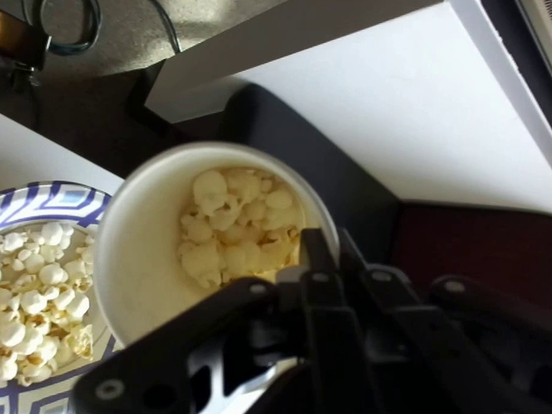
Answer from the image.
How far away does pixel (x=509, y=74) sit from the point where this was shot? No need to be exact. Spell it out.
Five hundred ninety-five millimetres.

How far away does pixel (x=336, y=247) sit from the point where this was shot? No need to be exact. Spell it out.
One hundred fifty-three millimetres.

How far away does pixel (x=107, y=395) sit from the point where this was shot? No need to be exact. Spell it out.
Eighty-one millimetres.

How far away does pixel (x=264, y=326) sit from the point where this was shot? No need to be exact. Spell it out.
One hundred nineteen millimetres.

